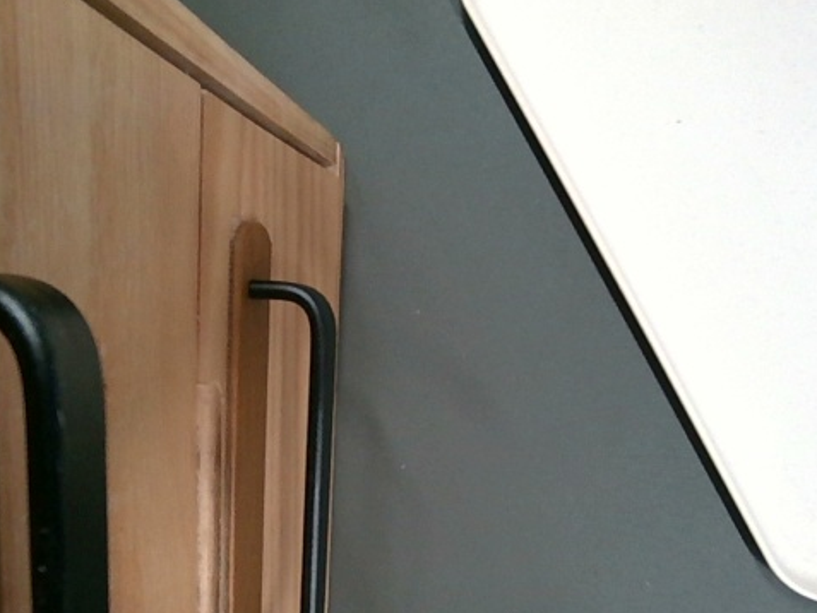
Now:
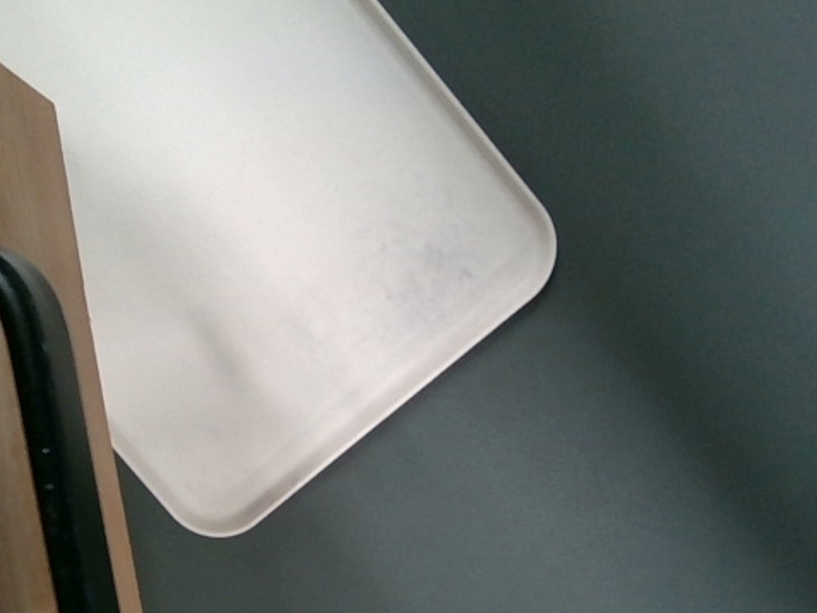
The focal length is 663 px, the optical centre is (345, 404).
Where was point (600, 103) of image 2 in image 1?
out of view
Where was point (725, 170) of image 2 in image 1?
out of view
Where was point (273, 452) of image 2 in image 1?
out of view
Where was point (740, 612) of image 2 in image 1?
out of view
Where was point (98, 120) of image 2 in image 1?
[809, 84]
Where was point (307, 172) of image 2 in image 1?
out of view
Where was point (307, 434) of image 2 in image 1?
out of view
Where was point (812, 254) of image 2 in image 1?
out of view
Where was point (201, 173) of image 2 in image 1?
out of view
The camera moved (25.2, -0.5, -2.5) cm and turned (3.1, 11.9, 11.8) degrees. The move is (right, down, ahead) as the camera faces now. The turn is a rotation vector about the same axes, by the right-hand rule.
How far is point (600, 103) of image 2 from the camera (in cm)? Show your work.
Match in image 1: out of view, so can't triangulate
Estimated depth ~ 35.5 cm
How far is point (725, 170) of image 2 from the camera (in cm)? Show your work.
Match in image 1: out of view, so can't triangulate
Estimated depth ~ 35.6 cm
